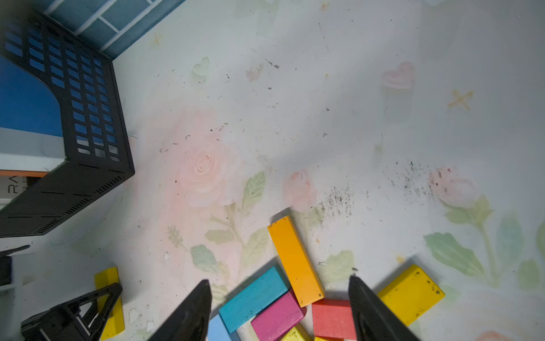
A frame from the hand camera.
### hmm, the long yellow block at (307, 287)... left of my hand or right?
Right.

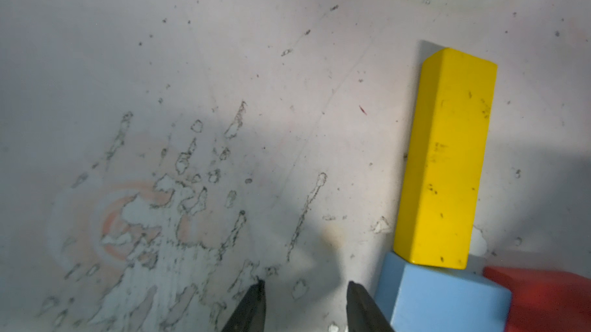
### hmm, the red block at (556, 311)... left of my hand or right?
Right.

